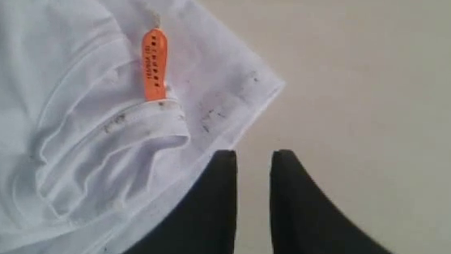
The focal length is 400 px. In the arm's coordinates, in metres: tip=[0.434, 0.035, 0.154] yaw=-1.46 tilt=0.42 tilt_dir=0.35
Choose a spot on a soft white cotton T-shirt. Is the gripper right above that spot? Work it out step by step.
Soft white cotton T-shirt: pixel (85, 134)
Spot straight below the gripper: (272, 123)
Error right in the image: about -0.126 m
Error up in the image: about -0.007 m
Image right, in the arm's axes = (cos(yaw), sin(yaw)) = (cos(-1.46), sin(-1.46)) = (0.111, -0.994)
Image up, in the arm's axes = (-sin(yaw), cos(yaw)) = (0.994, 0.111)
Move = error right * image right + error up * image up = -0.126 * (0.111, -0.994) + (-0.007) * (0.994, 0.111) = (-0.021, 0.124) m
Target = tip + move = (0.434, 0.035) + (-0.021, 0.124) = (0.413, 0.159) m
Distance to move = sqrt((-0.021)^2 + 0.124^2) = 0.126 m
Lined up (within 0.02 m)? 0.126 >= 0.02, so no
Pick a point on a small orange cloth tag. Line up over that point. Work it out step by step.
Small orange cloth tag: pixel (155, 63)
Spot straight below the gripper: (272, 123)
Error right in the image: about -0.087 m
Error up in the image: about 0.043 m
Image right, in the arm's axes = (cos(yaw), sin(yaw)) = (cos(-1.46), sin(-1.46)) = (0.111, -0.994)
Image up, in the arm's axes = (-sin(yaw), cos(yaw)) = (0.994, 0.111)
Move = error right * image right + error up * image up = -0.087 * (0.111, -0.994) + 0.043 * (0.994, 0.111) = (0.033, 0.091) m
Target = tip + move = (0.434, 0.035) + (0.033, 0.091) = (0.467, 0.126) m
Distance to move = sqrt(0.033^2 + 0.091^2) = 0.097 m
Lined up already (within 0.02 m)? 0.097 >= 0.02, so no
